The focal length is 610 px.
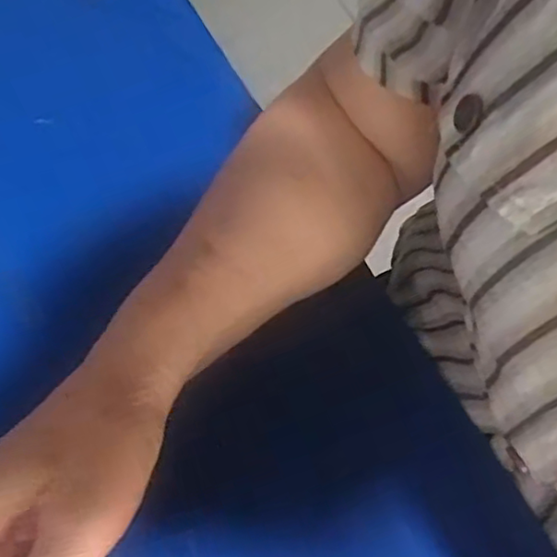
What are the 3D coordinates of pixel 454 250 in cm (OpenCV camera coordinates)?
(6.5, -0.9, 23.4)

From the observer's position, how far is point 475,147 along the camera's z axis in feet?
0.704

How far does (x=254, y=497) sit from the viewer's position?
0.322 m

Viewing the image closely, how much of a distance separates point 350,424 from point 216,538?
0.330 feet

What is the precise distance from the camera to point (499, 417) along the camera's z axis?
24.5 cm

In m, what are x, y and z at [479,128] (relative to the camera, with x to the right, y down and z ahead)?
(0.066, -0.049, 0.212)

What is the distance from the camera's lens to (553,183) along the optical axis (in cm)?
19.6

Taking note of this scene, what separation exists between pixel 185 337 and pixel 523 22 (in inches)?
6.67

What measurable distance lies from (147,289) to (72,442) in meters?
0.083

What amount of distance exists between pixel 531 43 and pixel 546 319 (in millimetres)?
86

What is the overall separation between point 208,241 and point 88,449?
0.118 meters

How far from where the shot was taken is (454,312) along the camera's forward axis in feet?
1.162

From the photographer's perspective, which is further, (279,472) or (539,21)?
(279,472)

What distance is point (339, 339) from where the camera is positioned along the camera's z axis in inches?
16.22

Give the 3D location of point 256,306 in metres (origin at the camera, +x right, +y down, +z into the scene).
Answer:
(-0.012, 0.016, 0.316)

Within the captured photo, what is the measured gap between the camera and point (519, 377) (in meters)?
0.216

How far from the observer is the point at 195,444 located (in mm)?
356

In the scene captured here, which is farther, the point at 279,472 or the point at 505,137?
the point at 279,472

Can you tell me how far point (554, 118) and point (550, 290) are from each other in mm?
53

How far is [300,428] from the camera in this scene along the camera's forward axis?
362 millimetres
